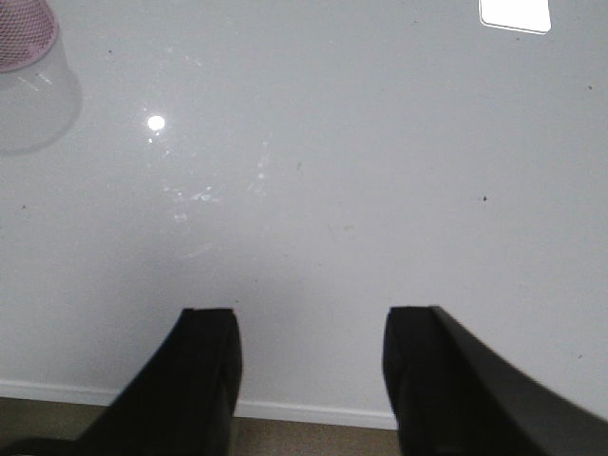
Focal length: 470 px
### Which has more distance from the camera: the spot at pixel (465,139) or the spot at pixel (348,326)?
spot at pixel (465,139)

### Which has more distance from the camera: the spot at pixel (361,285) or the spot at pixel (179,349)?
spot at pixel (361,285)

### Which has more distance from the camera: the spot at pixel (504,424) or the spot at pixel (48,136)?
spot at pixel (48,136)

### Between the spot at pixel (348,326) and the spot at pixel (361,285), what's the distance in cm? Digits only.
3.1

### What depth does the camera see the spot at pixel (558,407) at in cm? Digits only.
7.3

